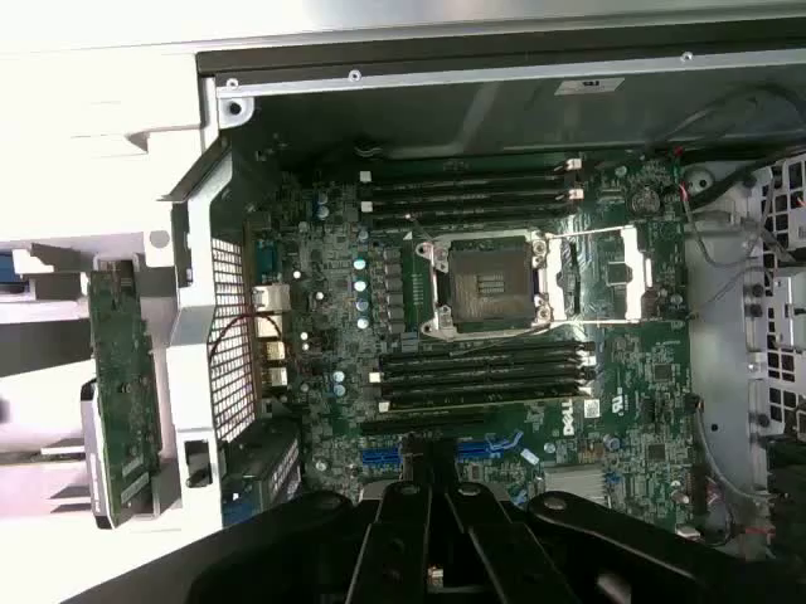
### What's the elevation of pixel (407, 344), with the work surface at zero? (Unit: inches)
0.6

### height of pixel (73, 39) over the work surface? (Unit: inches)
6.7

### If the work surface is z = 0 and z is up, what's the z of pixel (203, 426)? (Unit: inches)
6.4

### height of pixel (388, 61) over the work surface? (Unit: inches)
6.5

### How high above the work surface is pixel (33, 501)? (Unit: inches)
0.0

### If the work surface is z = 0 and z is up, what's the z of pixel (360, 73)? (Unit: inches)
6.5

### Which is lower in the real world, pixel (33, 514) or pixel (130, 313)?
pixel (33, 514)

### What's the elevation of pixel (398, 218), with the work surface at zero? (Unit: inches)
0.7

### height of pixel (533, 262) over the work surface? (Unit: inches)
0.7

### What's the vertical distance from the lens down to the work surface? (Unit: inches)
14.5

